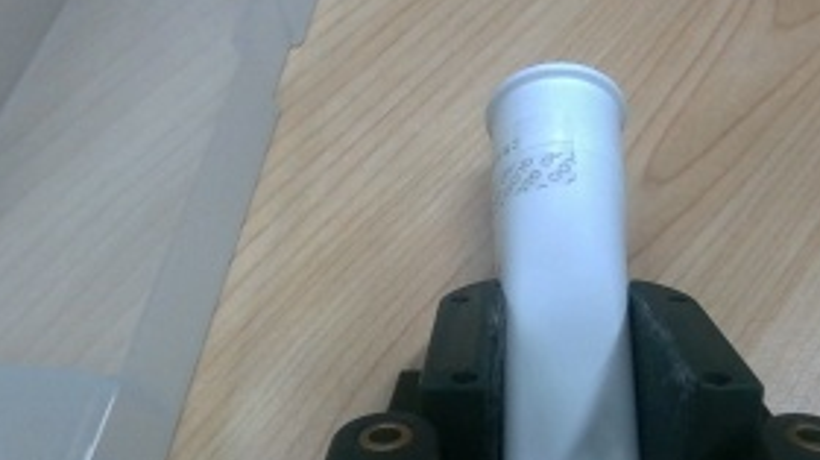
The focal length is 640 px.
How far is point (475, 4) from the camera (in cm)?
16.0
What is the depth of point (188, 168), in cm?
14.0
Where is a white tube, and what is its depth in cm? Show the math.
Pixel: (557, 329)
Opposite edges: (507, 345), (627, 339)
Size in pixels = √((627 − 507)² + (345 − 339)²) = 120 px
True size ≈ 1.7 cm
Depth = focal length × true size ÷ size in pixels = 640 × 1.7 ÷ 120 = 9.1 cm
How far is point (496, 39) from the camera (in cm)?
15.4
